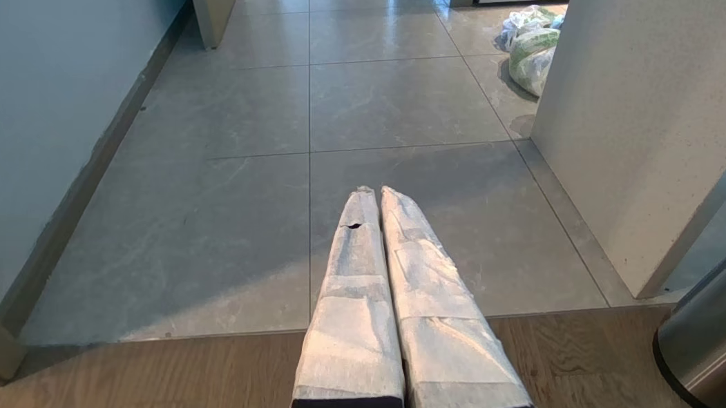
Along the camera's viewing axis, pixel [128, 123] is 144.8 centimeters out.
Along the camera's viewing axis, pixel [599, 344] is 86.4 centimeters out.
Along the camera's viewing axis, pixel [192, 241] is 106.0 centimeters out.
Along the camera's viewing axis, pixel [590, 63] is 105.0 centimeters out.
